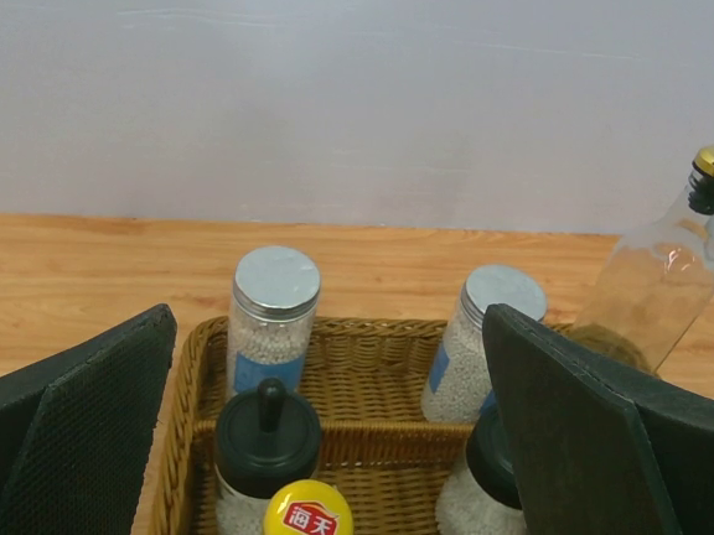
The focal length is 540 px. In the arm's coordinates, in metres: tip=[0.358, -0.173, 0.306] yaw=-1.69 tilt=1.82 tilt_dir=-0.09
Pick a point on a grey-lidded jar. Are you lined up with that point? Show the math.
Grey-lidded jar: at (275, 278)
Going straight down, the gripper lands at: (304, 485)
Gap right in the picture ≈ -0.027 m
Gap up in the picture ≈ 0.159 m
Picture right, in the arm's axes = (cos(yaw), sin(yaw)) = (cos(-1.69), sin(-1.69)) = (-0.119, -0.993)
Picture up, in the arm's axes = (-sin(yaw), cos(yaw)) = (0.993, -0.119)
Move = gap right * picture right + gap up * picture up = -0.027 * (-0.119, -0.993) + 0.159 * (0.993, -0.119) = (0.161, 0.008) m
Goal = tip + move = (0.358, -0.173) + (0.161, 0.008) = (0.519, -0.165) m
Length of the move = sqrt(0.161^2 + 0.008^2) = 0.161 m
Lined up (within 0.02 m)? 0.161 >= 0.02, so no
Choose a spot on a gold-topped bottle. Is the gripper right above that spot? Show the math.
Gold-topped bottle: at (658, 278)
Going straight down, the gripper lands at: (304, 485)
Gap right in the picture ≈ 0.221 m
Gap up in the picture ≈ 0.162 m
Picture right, in the arm's axes = (cos(yaw), sin(yaw)) = (cos(-1.69), sin(-1.69)) = (-0.119, -0.993)
Picture up, in the arm's axes = (-sin(yaw), cos(yaw)) = (0.993, -0.119)
Move = gap right * picture right + gap up * picture up = 0.221 * (-0.119, -0.993) + 0.162 * (0.993, -0.119) = (0.135, -0.239) m
Goal = tip + move = (0.358, -0.173) + (0.135, -0.239) = (0.493, -0.412) m
Length of the move = sqrt(0.135^2 + (-0.239)^2) = 0.274 m
Lined up (within 0.02 m)? 0.274 >= 0.02, so no
